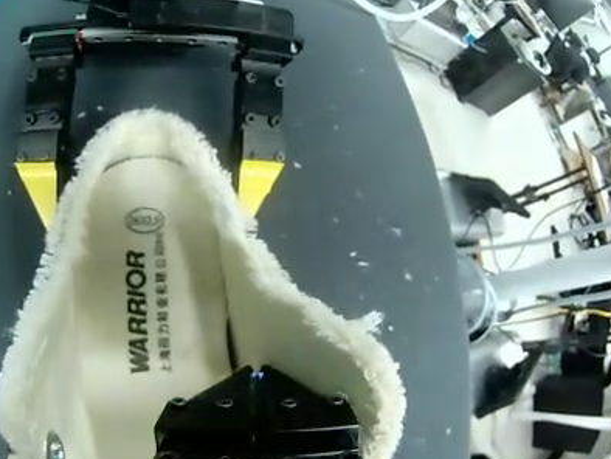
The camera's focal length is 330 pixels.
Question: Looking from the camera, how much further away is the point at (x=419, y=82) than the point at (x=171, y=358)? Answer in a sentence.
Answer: The point at (x=419, y=82) is farther from the camera than the point at (x=171, y=358) by 165.9 cm.

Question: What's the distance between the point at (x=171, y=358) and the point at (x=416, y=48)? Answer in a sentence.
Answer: distance from the point at (x=171, y=358) to the point at (x=416, y=48) is roughly 203.1 cm

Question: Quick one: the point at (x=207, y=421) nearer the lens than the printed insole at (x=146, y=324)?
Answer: yes

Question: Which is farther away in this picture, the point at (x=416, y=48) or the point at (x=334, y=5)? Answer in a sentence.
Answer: Of the point at (x=416, y=48) and the point at (x=334, y=5), the camera is farther from the point at (x=416, y=48).

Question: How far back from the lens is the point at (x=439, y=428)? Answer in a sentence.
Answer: Along the camera's viewing axis, the point at (x=439, y=428) is 20.4 cm out.

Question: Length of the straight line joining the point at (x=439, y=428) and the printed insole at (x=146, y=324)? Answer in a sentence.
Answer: In the real scene, the point at (x=439, y=428) and the printed insole at (x=146, y=324) are separated by 22.2 cm, point to point.

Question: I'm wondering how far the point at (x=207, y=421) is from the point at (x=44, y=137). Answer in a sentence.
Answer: The point at (x=207, y=421) lies at a distance from the point at (x=44, y=137) of about 12.2 cm.

